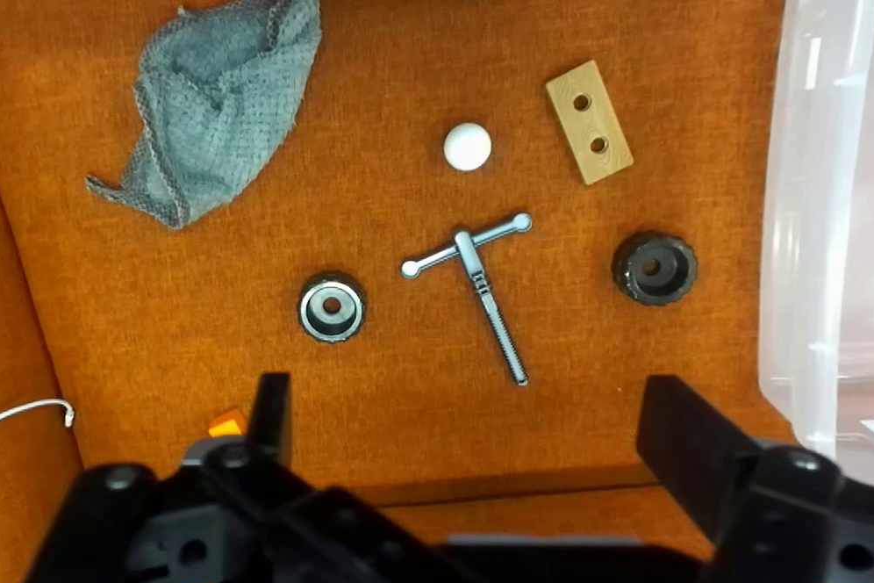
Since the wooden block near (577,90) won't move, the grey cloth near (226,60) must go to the right in the image to meet it.
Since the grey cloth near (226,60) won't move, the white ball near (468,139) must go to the left in the image to meet it.
